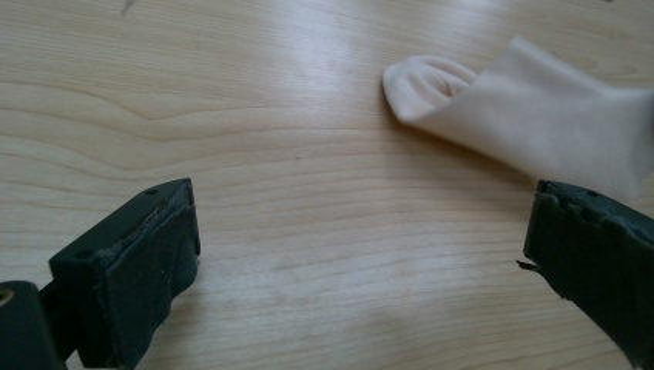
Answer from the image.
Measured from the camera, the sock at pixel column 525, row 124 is 14.7 cm away.
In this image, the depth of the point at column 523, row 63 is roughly 14.3 cm.
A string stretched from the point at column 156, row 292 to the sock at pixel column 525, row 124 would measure 15.4 cm.
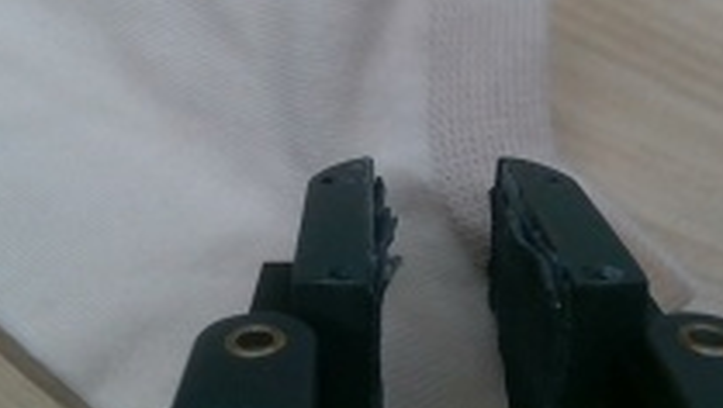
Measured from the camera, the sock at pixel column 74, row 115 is 12.1 cm away.
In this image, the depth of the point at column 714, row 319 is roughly 7.1 cm.
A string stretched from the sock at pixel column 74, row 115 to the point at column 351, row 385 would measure 7.2 cm.
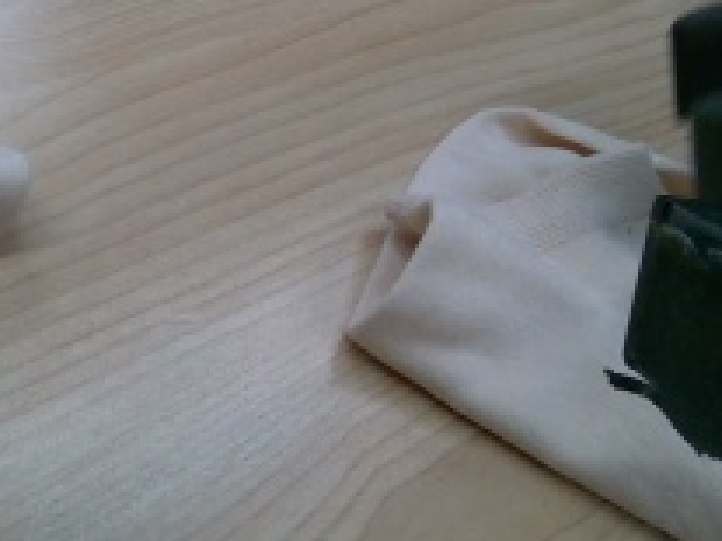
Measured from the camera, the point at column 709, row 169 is 12.9 cm away.
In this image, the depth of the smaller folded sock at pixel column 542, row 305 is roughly 15.6 cm.
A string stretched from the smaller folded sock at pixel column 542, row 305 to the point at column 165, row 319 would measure 7.3 cm.
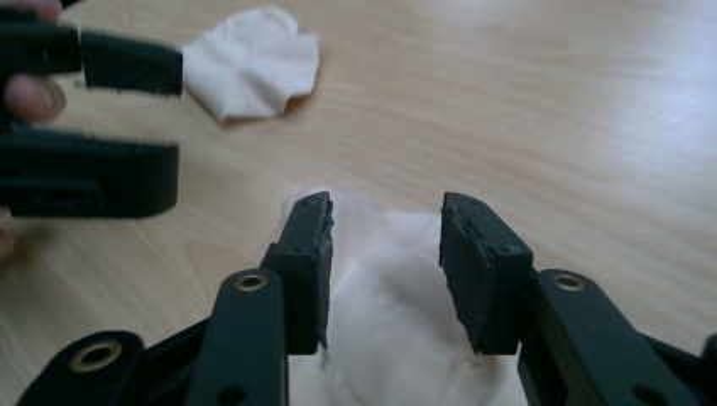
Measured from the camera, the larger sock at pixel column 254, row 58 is 23.8 cm away.
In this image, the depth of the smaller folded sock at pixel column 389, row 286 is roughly 14.7 cm.
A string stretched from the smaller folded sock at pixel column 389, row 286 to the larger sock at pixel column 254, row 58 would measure 17.6 cm.
